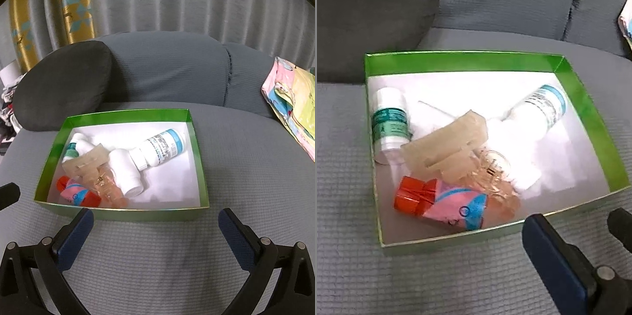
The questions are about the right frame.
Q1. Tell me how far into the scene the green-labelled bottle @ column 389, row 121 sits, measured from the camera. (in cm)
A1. ~24.7 centimeters

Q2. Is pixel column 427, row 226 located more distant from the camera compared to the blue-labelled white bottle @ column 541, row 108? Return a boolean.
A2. False

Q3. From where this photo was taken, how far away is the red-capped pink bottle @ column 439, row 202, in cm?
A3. ~21.4 centimeters

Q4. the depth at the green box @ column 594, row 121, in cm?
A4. ~30.5 centimeters

